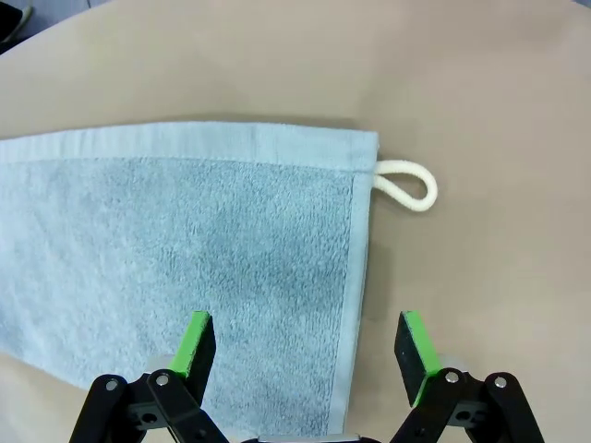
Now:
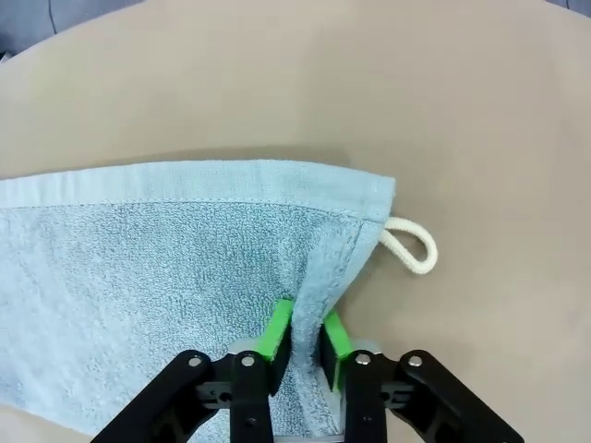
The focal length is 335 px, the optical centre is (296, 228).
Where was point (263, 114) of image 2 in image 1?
[265, 87]
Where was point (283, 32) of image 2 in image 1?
[288, 15]
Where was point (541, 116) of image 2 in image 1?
[537, 103]
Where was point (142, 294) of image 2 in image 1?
[138, 244]
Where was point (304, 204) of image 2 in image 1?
[295, 163]
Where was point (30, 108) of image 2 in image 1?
[59, 75]
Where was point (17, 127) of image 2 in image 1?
[46, 92]
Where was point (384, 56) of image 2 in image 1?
[380, 38]
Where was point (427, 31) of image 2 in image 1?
[422, 17]
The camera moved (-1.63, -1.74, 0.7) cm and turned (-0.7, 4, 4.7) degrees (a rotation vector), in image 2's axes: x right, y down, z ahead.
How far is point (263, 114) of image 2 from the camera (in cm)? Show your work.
In image 1: (265, 87)
Lens distortion: too large to triangulate
Depth by eye ≈ 13.7 cm
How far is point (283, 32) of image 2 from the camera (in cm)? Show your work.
In image 1: (288, 15)
Lens distortion: too large to triangulate
Depth by eye ≈ 12.8 cm
